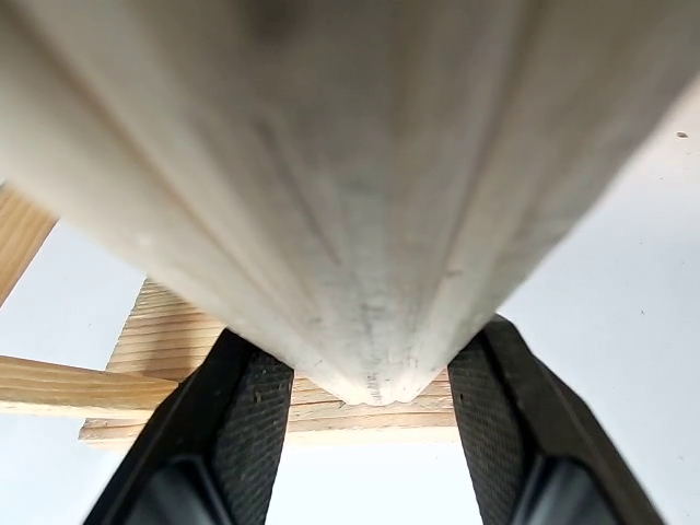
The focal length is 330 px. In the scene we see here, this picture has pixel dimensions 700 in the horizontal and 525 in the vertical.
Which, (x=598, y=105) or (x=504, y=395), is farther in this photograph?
(x=504, y=395)

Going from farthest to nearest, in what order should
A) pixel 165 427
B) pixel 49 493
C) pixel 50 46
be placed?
pixel 49 493 > pixel 165 427 > pixel 50 46

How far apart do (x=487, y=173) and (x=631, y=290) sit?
0.776 feet

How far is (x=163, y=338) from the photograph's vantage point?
0.182 m

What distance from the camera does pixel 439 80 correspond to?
0.032m

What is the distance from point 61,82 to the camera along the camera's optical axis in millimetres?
31

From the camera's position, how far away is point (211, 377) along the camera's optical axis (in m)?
0.061

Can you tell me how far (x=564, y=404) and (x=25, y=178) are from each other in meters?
0.084

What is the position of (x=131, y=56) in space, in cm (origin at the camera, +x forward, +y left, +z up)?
(2.9, 2.0, 2.0)

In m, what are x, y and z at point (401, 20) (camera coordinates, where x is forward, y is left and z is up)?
(0.029, -0.004, 0.023)

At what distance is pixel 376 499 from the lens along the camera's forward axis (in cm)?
17.3

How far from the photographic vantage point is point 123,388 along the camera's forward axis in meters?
0.145

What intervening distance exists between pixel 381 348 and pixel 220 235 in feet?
0.125

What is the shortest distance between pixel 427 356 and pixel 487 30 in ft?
0.195

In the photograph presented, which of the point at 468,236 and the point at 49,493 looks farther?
the point at 49,493

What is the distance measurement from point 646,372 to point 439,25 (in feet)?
0.762

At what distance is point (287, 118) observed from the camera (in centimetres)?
3.4

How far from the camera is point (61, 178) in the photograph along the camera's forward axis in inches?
1.48

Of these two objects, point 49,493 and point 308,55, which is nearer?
point 308,55

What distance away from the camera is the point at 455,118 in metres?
0.034

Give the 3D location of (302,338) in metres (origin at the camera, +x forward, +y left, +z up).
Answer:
(0.065, 0.011, -0.011)

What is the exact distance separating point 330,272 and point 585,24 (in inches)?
1.54

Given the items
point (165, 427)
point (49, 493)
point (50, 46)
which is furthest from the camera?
point (49, 493)
